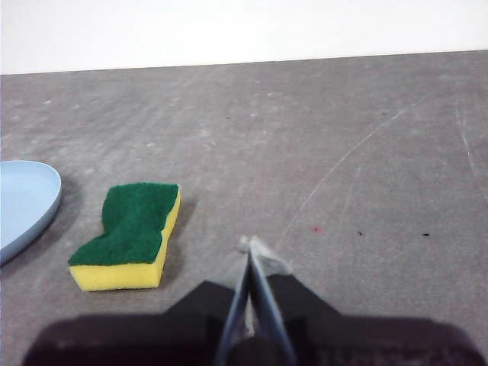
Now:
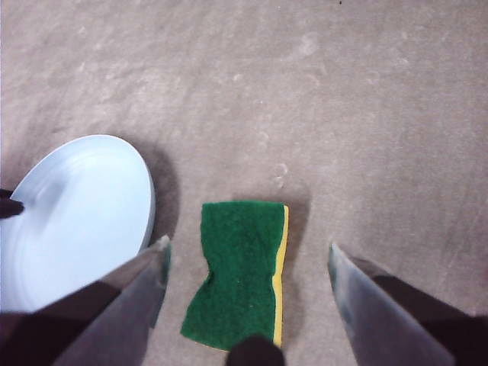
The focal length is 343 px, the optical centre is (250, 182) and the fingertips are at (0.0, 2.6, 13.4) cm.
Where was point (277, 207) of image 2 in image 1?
[173, 185]
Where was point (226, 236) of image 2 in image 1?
[128, 200]
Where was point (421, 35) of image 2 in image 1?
[274, 132]
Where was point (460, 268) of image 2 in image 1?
[295, 226]
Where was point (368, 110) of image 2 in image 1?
[242, 160]
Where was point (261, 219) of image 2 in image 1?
[159, 191]
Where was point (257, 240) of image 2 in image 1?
[153, 204]
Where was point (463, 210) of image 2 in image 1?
[297, 200]
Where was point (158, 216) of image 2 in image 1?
[56, 217]
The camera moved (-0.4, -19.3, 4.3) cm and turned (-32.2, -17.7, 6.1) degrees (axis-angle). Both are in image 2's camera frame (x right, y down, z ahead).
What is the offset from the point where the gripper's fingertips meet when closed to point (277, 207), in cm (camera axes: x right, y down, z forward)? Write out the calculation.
Same point in image 1: (173, 185)
Lens distortion: small
Without the rotation = (173, 185) rotated by (32.2, 17.7, -6.1) degrees = (269, -25)
Parallax in y = -25 − 207 = -232 px
Pixels from centre = -25 − 182 = -207 px
Depth = (focal length × move down − pixels from centre × move ahead) / parallax = (343 × (-19.3) − (-207) × 4.3) / (-232) = (-6619.9 − (-890.1)) / (-232) = -5729.8 / (-232) = 24.7 cm
Right of the camera = (x − centre x) × depth / focal length = (277 − 250) × 24.7 / 343 = 1.9 cm
Down from the camera = (y − centre y) × depth / focal length = (207 − 182) × 24.7 / 343 = 1.8 cm
From the fingertips = (right, down, depth) − fingertips = (1.9, 1.8, 24.7) − (0.0, 2.6, 13.4) = (1.9, -0.8, 11.3) cm
Between the fingers? no
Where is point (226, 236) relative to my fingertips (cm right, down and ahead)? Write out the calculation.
Same point in image 1: (128, 200)
Lens distortion: small
Without the rotation = (128, 200) rotated by (32.2, 17.7, -6.1) degrees = (225, 4)
Parallax in y = 4 − 236 = -232 px
Pixels from centre = 4 − 182 = -178 px
Depth = (focal length × move down − pixels from centre × move ahead) / parallax = (343 × (-19.3) − (-178) × 4.3) / (-232) = (-6619.9 − (-765.4)) / (-232) = -5854.5 / (-232) = 25.2 cm
Right of the camera = (x − centre x) × depth / focal length = (226 − 250) × 25.2 / 343 = -1.8 cm
Down from the camera = (y − centre y) × depth / focal length = (236 − 182) × 25.2 / 343 = 4.0 cm
From the fingertips = (right, down, depth) − fingertips = (-1.8, 4.0, 25.2) − (0.0, 2.6, 13.4) = (-1.8, 1.4, 11.8) cm
Between the fingers? no
